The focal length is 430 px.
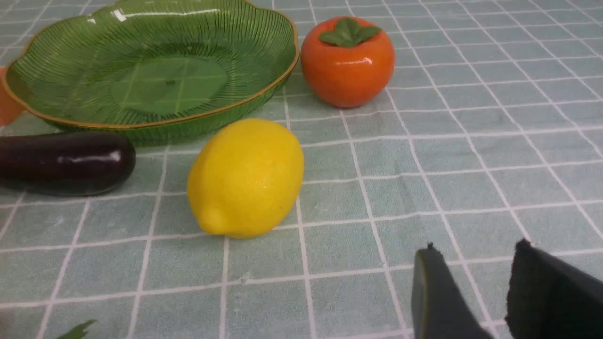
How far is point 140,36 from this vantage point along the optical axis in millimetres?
459

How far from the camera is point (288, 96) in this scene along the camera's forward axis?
394 mm

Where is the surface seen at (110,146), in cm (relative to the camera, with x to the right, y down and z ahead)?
(-13.2, -2.0, 28.2)

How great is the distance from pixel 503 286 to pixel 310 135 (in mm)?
179

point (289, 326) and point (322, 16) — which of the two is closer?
point (289, 326)

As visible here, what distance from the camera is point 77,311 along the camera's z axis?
0.235 metres

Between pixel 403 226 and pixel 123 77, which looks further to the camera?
pixel 123 77

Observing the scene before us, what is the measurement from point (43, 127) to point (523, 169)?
387mm

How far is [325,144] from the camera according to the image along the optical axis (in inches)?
13.37

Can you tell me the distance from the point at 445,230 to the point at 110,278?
0.206 m

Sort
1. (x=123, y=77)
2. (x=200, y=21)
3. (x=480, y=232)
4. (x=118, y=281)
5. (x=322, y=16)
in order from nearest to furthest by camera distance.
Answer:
(x=118, y=281)
(x=480, y=232)
(x=123, y=77)
(x=200, y=21)
(x=322, y=16)

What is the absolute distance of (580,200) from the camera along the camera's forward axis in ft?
0.966

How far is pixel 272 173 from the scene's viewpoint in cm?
24.0

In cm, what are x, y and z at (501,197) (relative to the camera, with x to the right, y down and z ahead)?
(13.2, 1.4, 29.7)

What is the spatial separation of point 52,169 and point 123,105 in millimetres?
119

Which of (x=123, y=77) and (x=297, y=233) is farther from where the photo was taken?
(x=123, y=77)

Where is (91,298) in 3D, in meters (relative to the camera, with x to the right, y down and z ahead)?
(-0.123, 0.068, 0.242)

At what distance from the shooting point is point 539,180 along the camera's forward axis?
31.0cm

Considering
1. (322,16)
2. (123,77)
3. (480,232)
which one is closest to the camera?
(480,232)

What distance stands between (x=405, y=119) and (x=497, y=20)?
0.249 m

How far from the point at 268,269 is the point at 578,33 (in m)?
0.459

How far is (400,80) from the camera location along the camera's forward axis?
1.352ft

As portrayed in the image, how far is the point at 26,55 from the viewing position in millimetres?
385
